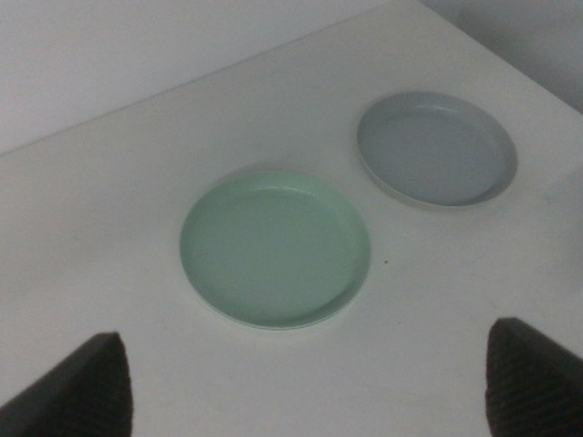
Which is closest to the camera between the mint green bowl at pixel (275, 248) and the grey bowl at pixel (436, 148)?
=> mint green bowl
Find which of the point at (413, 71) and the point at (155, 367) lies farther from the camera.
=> point at (413, 71)
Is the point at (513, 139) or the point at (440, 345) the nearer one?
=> point at (440, 345)
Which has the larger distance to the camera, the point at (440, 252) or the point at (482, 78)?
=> point at (482, 78)
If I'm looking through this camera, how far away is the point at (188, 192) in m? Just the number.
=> 0.650
